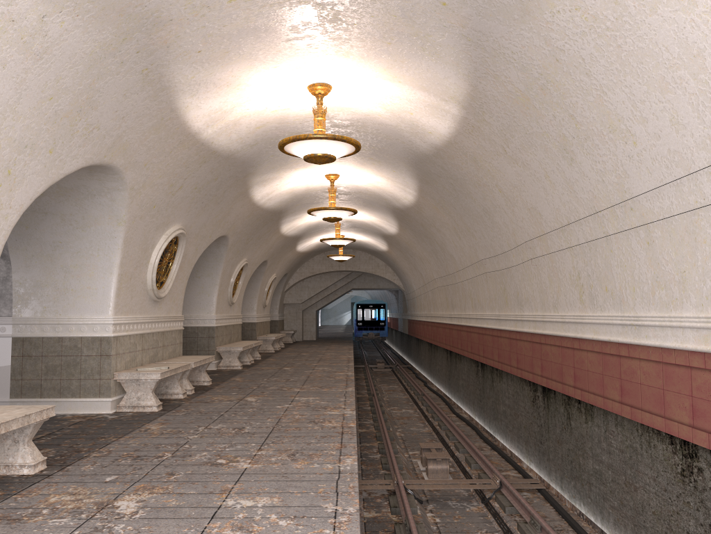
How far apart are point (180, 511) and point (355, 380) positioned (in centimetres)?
1706

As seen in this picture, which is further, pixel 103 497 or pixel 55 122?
pixel 55 122

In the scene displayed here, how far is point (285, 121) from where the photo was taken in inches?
341

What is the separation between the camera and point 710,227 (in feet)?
13.6

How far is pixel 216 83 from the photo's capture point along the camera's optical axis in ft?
22.0

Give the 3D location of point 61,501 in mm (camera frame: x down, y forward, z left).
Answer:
(1582, 4157, 1985)

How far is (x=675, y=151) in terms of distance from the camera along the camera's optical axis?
424 cm

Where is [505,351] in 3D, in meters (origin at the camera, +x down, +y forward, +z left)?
(1.37, 10.03, -2.44)

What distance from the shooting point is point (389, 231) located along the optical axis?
1810 cm

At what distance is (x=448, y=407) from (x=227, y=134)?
29.8 ft

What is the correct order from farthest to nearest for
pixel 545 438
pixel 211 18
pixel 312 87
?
pixel 545 438
pixel 312 87
pixel 211 18

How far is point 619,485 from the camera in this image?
598 centimetres

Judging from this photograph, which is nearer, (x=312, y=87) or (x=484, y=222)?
(x=312, y=87)

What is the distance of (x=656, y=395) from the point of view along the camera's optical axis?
5047 mm

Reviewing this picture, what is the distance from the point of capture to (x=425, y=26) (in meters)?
5.55

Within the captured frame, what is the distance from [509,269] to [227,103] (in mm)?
4777

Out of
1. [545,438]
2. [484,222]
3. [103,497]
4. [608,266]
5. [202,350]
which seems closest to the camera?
[103,497]

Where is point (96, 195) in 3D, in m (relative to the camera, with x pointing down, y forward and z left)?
(-0.85, 7.38, 3.10)

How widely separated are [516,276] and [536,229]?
161 cm

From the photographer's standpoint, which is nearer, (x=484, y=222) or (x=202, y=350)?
(x=484, y=222)

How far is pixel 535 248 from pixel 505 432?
402 centimetres

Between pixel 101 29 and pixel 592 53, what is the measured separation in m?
3.73

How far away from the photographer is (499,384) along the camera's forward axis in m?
10.8
